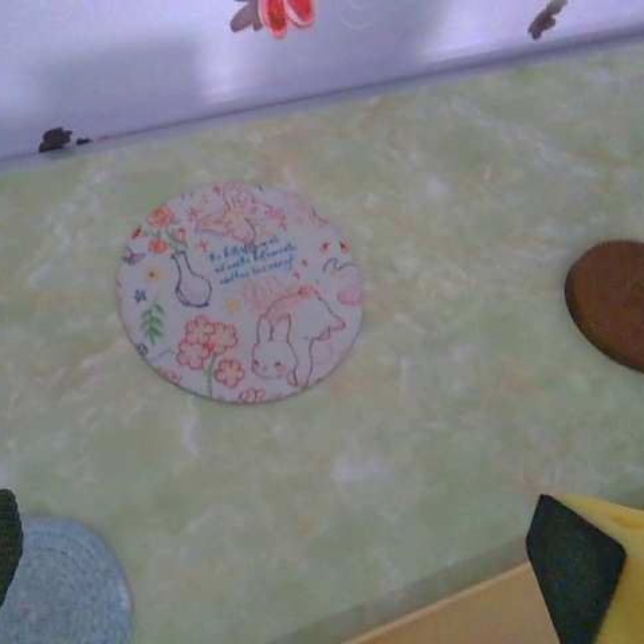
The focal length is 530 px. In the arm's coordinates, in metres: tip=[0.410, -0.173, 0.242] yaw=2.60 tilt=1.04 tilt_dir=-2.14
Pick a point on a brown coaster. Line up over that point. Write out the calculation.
Brown coaster: pixel (635, 306)
Where the gripper would land: (249, 581)
Offset right in the image ≈ 0.272 m
Offset up in the image ≈ 0.184 m
Image right, in the arm's axes = (cos(yaw), sin(yaw)) = (cos(2.60), sin(2.60)) = (-0.857, 0.516)
Image up, in the arm's axes = (-sin(yaw), cos(yaw)) = (-0.516, -0.857)
Move = offset right × image right + offset up × image up = 0.272 × (-0.857, 0.516) + 0.184 × (-0.516, -0.857) = (-0.328, -0.017) m
New position = tip + move = (0.410, -0.173) + (-0.328, -0.017) = (0.082, -0.190) m
Distance to move = √((-0.328)² + (-0.017)²) = 0.328 m
Lined up already (within 0.02 m)? 0.328 ≥ 0.02, so no
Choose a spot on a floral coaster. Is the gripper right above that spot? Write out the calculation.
Floral coaster: pixel (239, 293)
Where the gripper would land: (249, 581)
Offset right in the image ≈ -0.014 m
Offset up in the image ≈ 0.186 m
Image right, in the arm's axes = (cos(yaw), sin(yaw)) = (cos(2.60), sin(2.60)) = (-0.857, 0.516)
Image up, in the arm's axes = (-sin(yaw), cos(yaw)) = (-0.516, -0.857)
Move = offset right × image right + offset up × image up = -0.014 × (-0.857, 0.516) + 0.186 × (-0.516, -0.857) = (-0.084, -0.167) m
New position = tip + move = (0.410, -0.173) + (-0.084, -0.167) = (0.326, -0.340) m
Distance to move = √((-0.084)² + (-0.167)²) = 0.187 m
Lined up (within 0.02 m)? 0.187 ≥ 0.02, so no
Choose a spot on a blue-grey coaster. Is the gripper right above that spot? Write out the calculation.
Blue-grey coaster: pixel (71, 591)
Where the gripper would land: (249, 581)
Offset right in the image ≈ -0.095 m
Offset up in the image ≈ -0.007 m
Image right, in the arm's axes = (cos(yaw), sin(yaw)) = (cos(2.60), sin(2.60)) = (-0.857, 0.516)
Image up, in the arm's axes = (-sin(yaw), cos(yaw)) = (-0.516, -0.857)
Move = offset right × image right + offset up × image up = -0.095 × (-0.857, 0.516) + (-0.007) × (-0.516, -0.857) = (0.085, -0.043) m
New position = tip + move = (0.410, -0.173) + (0.085, -0.043) = (0.495, -0.216) m
Distance to move = √(0.085² + (-0.043)²) = 0.095 m
Lined up (within 0.02 m)? 0.095 ≥ 0.02, so no
